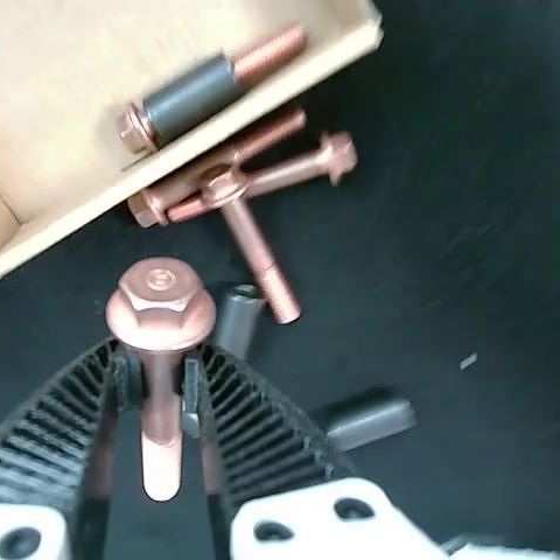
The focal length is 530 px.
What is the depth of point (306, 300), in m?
0.219
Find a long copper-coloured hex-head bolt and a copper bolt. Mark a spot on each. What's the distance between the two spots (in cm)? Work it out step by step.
Long copper-coloured hex-head bolt: pixel (224, 183), depth ≈ 19.5 cm
Copper bolt: pixel (149, 204), depth ≈ 20.0 cm
Difference across the image ≈ 2.9 cm
Depth difference = 20.0 − 19.5 = 0.5 cm
Total distance = √(difference across the image² + depth difference²) = √(2.9² + 0.5²) = 2.9 cm
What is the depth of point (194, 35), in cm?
18.8
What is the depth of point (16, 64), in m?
0.195
